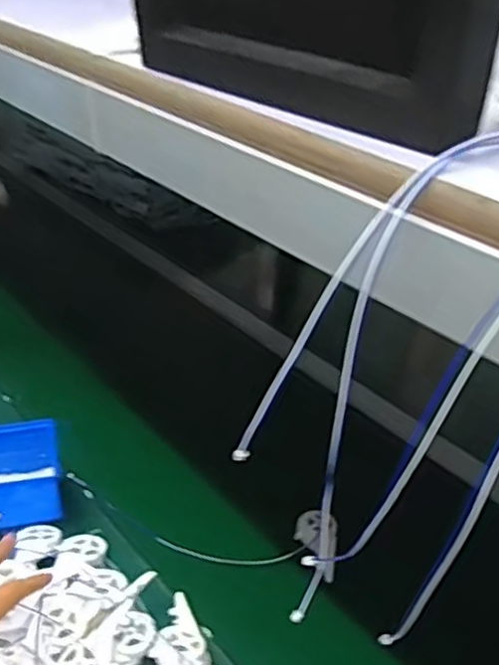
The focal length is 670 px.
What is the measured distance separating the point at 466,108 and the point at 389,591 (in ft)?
1.68

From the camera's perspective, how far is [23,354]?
1.22 m

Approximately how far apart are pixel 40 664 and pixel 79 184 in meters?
1.34

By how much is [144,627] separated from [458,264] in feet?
1.44

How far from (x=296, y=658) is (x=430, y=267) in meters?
0.56

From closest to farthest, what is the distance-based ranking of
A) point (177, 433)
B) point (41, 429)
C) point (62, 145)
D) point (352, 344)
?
point (352, 344) → point (41, 429) → point (177, 433) → point (62, 145)

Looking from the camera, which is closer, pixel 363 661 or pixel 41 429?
pixel 363 661

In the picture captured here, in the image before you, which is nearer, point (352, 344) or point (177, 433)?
point (352, 344)

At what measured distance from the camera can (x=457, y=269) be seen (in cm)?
28.2

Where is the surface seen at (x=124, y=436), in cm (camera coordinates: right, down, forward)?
(-25.8, 21.8, 136.8)

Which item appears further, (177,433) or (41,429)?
(177,433)

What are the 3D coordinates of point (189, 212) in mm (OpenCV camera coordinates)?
(-130, -240, 1532)

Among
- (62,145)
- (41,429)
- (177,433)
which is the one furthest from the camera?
(62,145)

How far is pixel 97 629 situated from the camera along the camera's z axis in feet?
1.74

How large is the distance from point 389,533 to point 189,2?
0.49m

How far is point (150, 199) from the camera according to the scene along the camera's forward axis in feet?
4.97

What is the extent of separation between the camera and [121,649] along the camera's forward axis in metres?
0.54

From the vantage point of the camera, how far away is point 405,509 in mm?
670

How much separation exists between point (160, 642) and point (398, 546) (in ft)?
0.89

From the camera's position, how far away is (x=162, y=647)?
1.753 feet

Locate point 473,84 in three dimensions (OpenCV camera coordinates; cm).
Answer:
(9.5, -10.0, 32.1)

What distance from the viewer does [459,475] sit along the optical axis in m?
0.65

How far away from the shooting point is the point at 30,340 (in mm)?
1263
